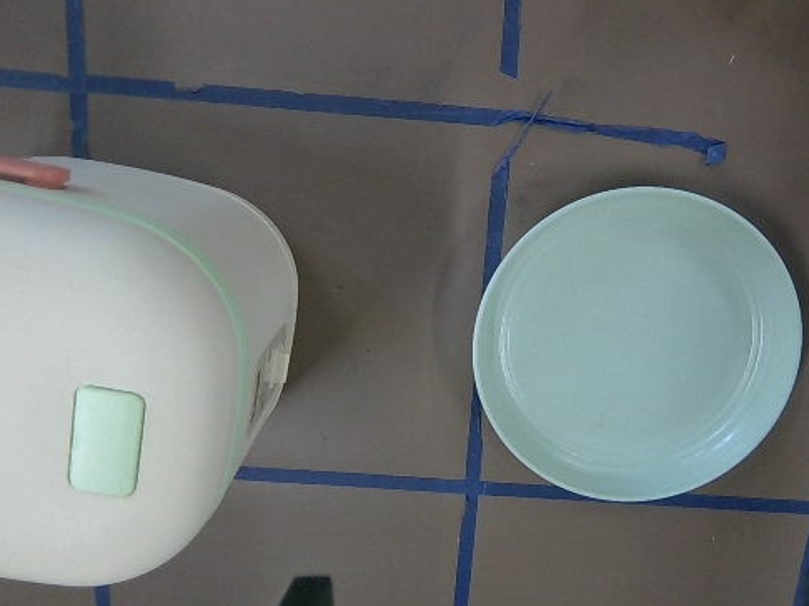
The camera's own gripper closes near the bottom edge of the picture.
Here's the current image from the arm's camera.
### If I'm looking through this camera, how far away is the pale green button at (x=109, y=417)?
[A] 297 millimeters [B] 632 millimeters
[A] 297 millimeters

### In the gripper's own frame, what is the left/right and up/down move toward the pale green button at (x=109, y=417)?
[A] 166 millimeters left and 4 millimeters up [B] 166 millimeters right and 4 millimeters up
[A] 166 millimeters left and 4 millimeters up

